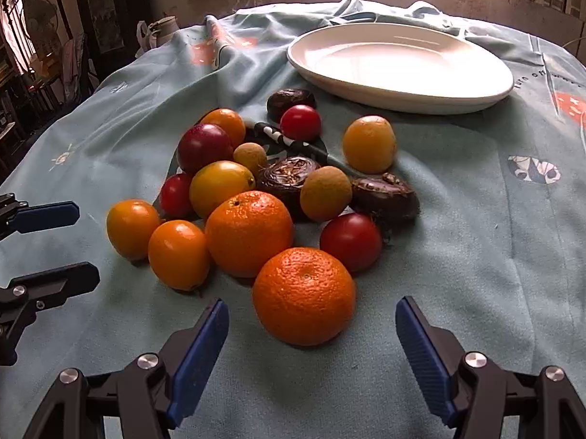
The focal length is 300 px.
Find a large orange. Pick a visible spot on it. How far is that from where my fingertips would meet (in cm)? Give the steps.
Where the fingertips would meet: at (315, 307), depth: about 12.9 cm
Large orange: at (304, 296), depth: about 11.4 cm
Forward = object depth - fingertip depth = 11.4 - 12.9 = -1.5 cm
Right of the fingertips: about -0.4 cm
Down from the fingertips: about -0.9 cm
Distance = sqrt(forward^2 + right^2 + down^2) = sqrt((-1.5)^2 + (-0.4)^2 + (-0.9)^2) = 1.8 cm
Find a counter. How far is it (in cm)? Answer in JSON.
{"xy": [532, 248], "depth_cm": 14.3}
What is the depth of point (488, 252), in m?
0.141
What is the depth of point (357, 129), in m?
0.186
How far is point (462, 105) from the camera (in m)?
0.203
